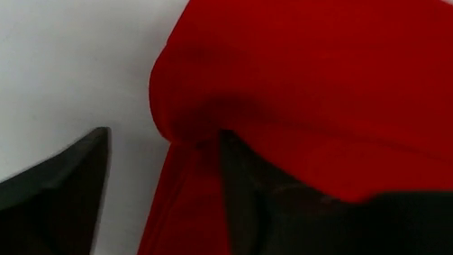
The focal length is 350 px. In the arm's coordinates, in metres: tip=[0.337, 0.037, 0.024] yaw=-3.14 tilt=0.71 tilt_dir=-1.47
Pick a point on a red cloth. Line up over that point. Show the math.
Red cloth: pixel (335, 66)
Going straight down, the gripper lands at: (164, 132)
Gap right in the picture ≈ 0.070 m
Gap up in the picture ≈ 0.030 m
Picture right, in the arm's axes = (cos(yaw), sin(yaw)) = (cos(-3.14), sin(-3.14)) = (-1.000, -0.002)
Picture up, in the arm's axes = (-sin(yaw), cos(yaw)) = (0.002, -1.000)
Move = gap right × picture right + gap up × picture up = 0.070 × (-1.000, -0.002) + 0.030 × (0.002, -1.000) = (-0.070, -0.030) m
Goal = tip + move = (0.337, 0.037) + (-0.070, -0.030) = (0.267, 0.007) m
Distance to move = √((-0.070)² + (-0.030)²) = 0.076 m
Lined up before moving (within 0.02 m)? 0.076 ≥ 0.02, so no
